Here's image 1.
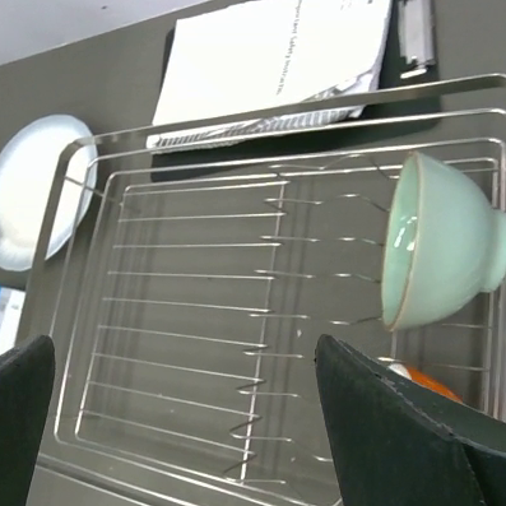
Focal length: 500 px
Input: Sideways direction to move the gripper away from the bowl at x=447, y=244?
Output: left
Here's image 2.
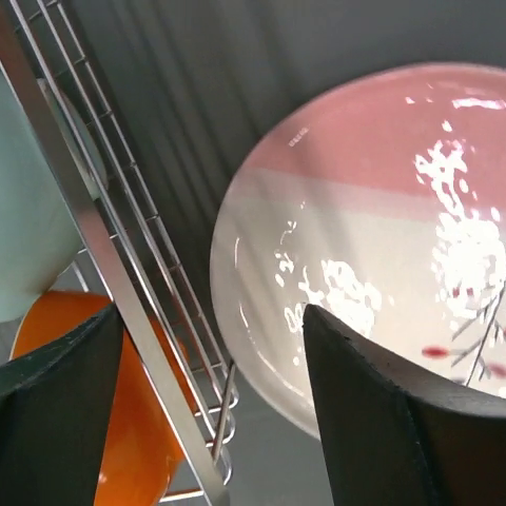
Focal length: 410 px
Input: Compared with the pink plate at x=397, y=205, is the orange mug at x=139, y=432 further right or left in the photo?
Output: left
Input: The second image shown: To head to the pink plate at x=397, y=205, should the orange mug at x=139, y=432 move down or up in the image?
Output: up
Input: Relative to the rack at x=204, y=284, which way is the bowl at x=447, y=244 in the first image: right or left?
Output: right
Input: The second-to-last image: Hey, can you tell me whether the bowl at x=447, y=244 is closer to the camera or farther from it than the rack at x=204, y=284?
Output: closer
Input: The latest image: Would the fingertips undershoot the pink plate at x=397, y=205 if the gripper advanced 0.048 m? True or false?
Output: True
